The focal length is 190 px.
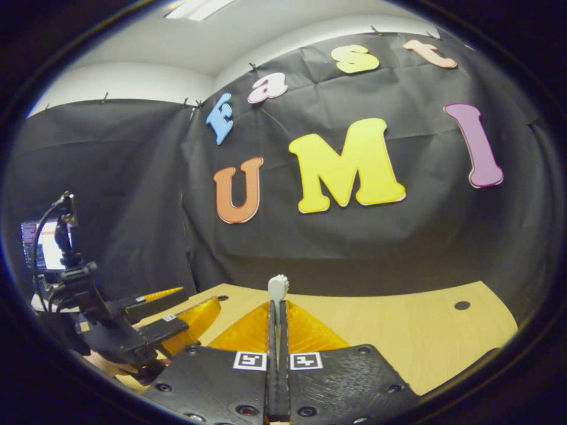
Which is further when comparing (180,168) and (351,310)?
(180,168)

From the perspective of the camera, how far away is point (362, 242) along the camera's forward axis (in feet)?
1.70

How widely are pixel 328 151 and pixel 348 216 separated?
9.89 inches

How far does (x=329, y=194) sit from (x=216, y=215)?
58.5 centimetres

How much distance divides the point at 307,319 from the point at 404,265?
1.616 ft

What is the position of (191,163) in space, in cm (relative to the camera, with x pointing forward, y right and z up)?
(104.1, -56.7, 35.1)

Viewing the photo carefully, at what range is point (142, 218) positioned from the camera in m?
0.82

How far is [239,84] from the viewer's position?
0.85 meters

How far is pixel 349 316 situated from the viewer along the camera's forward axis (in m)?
0.45

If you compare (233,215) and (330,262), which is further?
(233,215)

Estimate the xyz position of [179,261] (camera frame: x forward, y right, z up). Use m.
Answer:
(0.950, -0.607, -0.318)

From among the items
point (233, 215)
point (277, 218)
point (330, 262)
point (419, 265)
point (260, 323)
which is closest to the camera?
point (260, 323)

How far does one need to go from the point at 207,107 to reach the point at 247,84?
0.39 m

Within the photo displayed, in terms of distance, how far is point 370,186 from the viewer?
0.50 metres

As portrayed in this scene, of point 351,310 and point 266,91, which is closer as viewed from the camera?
point 351,310

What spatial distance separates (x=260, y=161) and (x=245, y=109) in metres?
0.38

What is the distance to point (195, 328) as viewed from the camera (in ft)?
0.60

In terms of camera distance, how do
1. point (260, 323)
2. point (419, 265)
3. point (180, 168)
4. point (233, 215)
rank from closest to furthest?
1. point (260, 323)
2. point (419, 265)
3. point (233, 215)
4. point (180, 168)

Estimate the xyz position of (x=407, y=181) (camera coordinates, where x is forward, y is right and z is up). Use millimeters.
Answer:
(438, 342, 100)

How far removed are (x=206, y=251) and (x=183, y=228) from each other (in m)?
0.25

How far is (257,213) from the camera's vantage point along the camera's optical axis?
29.60 inches

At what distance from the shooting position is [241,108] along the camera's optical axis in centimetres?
83.9

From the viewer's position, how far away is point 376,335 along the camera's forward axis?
0.32 m
